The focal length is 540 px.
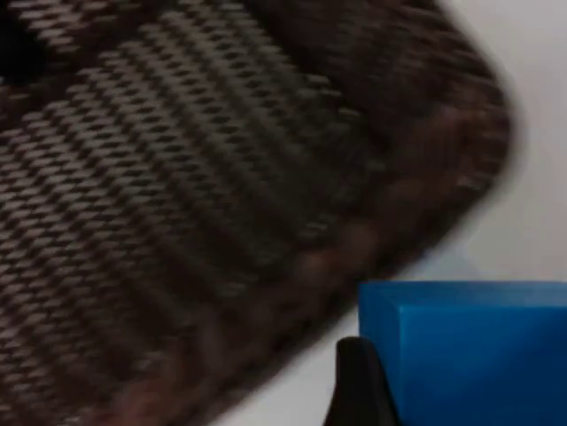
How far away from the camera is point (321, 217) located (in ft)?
1.077

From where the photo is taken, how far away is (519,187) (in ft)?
1.111

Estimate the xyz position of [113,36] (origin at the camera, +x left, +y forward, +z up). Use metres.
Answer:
(0.109, 0.351, 0.123)

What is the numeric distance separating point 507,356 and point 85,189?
30.1cm

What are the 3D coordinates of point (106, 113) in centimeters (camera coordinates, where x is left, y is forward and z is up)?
(11.2, 34.8, 7.4)

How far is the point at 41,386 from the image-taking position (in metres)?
0.329

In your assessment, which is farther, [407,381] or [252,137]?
[252,137]

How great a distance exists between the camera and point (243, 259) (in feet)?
1.082

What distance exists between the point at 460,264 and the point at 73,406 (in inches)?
9.80

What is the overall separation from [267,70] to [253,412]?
0.212 meters

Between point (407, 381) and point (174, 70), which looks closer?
point (407, 381)

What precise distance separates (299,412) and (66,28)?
279 mm

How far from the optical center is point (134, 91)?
1.142ft

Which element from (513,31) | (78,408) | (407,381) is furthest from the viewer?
(513,31)

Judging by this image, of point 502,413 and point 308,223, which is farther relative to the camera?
point 308,223

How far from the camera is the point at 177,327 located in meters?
0.328

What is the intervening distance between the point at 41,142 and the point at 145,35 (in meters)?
0.096

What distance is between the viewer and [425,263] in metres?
0.335

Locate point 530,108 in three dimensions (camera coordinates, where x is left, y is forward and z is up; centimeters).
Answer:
(-15.6, 34.5, 7.6)

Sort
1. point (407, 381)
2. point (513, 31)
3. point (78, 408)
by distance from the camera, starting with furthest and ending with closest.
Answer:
1. point (513, 31)
2. point (78, 408)
3. point (407, 381)

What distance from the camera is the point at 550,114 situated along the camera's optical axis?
343mm

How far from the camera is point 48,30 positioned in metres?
0.340
